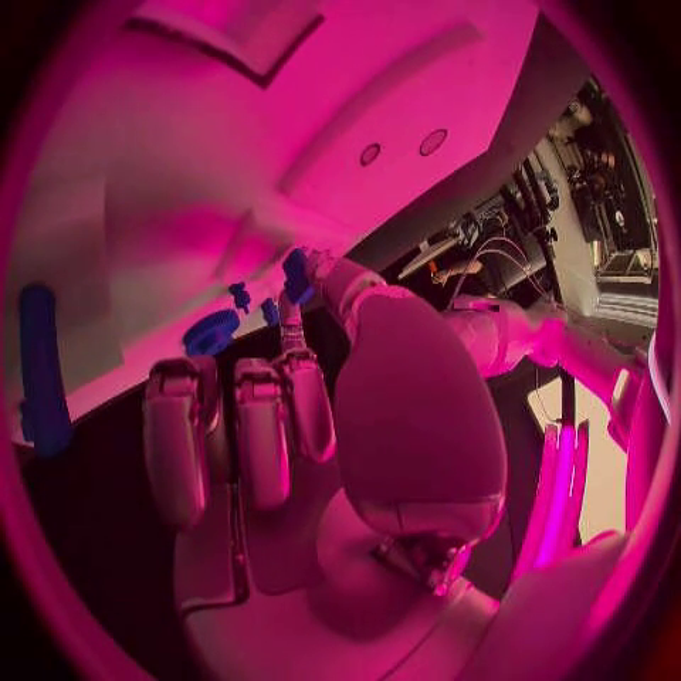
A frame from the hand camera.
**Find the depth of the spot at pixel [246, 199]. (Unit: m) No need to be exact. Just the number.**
0.07

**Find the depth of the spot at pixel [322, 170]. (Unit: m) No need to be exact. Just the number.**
0.08

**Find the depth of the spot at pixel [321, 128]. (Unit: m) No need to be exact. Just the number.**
0.06

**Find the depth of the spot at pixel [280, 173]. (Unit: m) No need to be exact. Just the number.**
0.07

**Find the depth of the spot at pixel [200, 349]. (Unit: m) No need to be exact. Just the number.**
0.17

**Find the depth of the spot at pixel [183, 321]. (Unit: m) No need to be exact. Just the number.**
0.13

